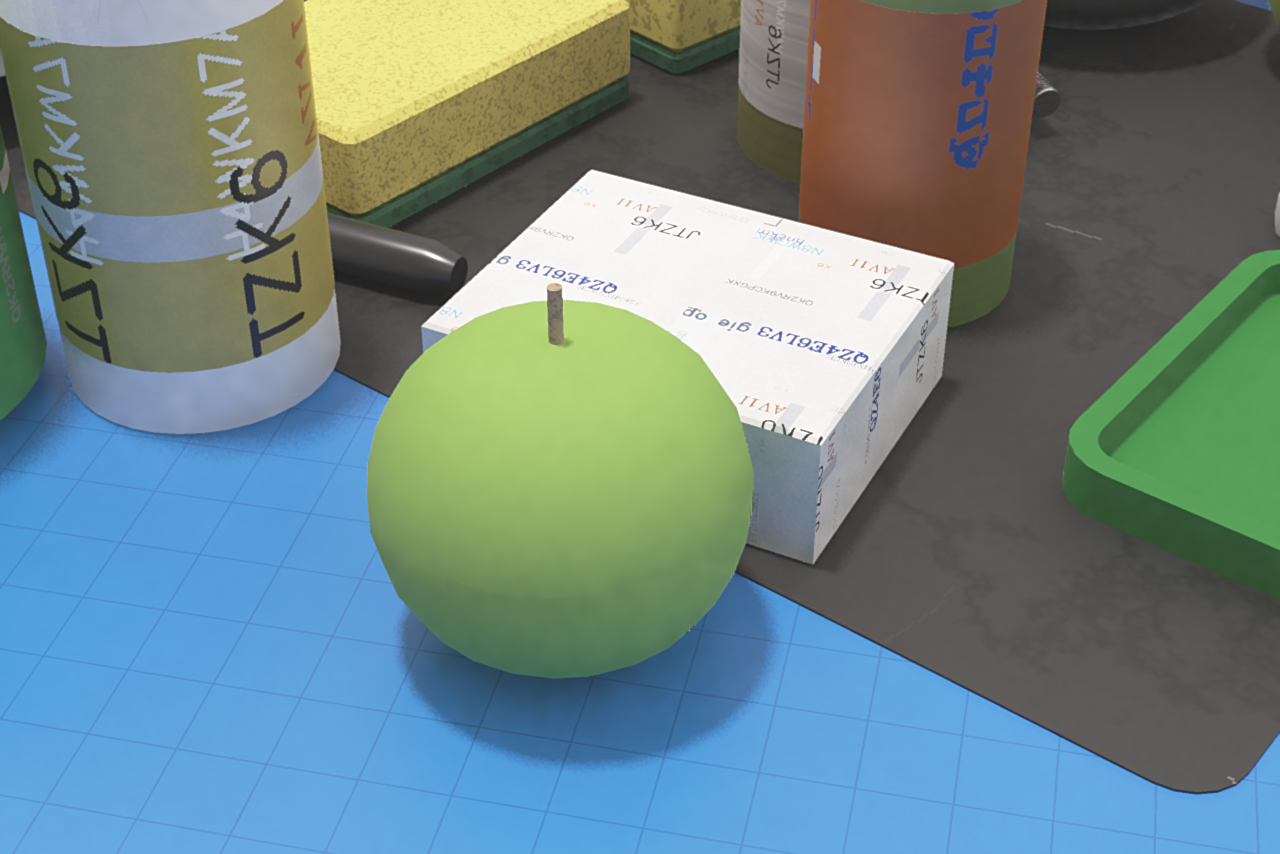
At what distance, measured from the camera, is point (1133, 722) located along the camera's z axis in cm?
33.4

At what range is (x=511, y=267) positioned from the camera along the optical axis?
395mm

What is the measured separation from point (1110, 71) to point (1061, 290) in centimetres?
11.2

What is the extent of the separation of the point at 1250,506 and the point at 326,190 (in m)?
0.21

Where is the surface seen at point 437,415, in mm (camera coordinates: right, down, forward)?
(-32, -2, 313)

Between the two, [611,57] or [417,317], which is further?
[611,57]

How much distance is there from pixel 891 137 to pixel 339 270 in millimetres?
127

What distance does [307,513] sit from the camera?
1.245 feet

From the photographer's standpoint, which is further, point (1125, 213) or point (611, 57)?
point (611, 57)

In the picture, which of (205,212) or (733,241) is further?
(733,241)

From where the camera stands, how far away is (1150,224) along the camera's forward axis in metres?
0.47

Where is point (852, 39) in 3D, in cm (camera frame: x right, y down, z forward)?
(4.2, -7.7, 39.6)

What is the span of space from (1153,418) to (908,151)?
7.3 cm

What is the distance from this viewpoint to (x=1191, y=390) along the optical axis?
406 millimetres

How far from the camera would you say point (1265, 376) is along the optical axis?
0.41 metres

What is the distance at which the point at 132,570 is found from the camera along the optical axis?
1.201 ft

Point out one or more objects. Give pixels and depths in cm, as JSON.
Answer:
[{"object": "sponge", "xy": [452, 91], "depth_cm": 46.1}]

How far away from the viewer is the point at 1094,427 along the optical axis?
382 millimetres
